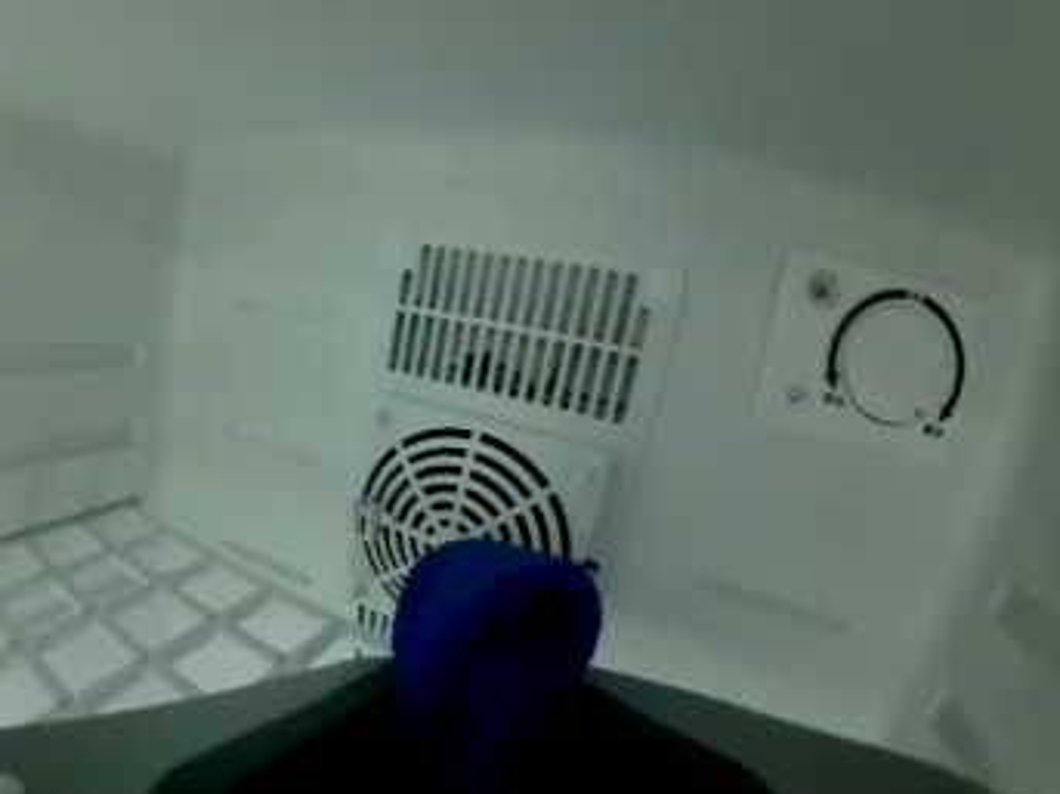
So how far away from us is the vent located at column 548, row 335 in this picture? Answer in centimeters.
14.7
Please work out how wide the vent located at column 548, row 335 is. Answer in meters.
0.046
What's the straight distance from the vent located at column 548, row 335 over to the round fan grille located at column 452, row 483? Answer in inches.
2.3
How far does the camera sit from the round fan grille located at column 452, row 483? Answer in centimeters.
15.8
